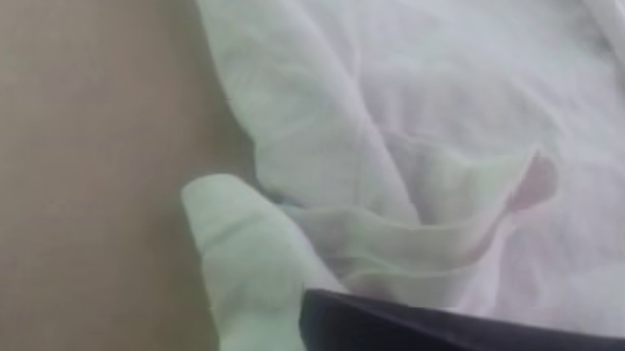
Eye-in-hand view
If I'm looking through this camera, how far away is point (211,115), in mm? Close to 180 millimetres.
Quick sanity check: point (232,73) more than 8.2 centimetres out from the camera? yep
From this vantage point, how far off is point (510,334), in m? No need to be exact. It's about 0.07 metres away.
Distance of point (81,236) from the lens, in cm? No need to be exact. 16 centimetres from the camera.
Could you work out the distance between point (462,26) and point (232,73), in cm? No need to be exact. Close to 10 centimetres.
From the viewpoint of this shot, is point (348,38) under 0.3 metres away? yep
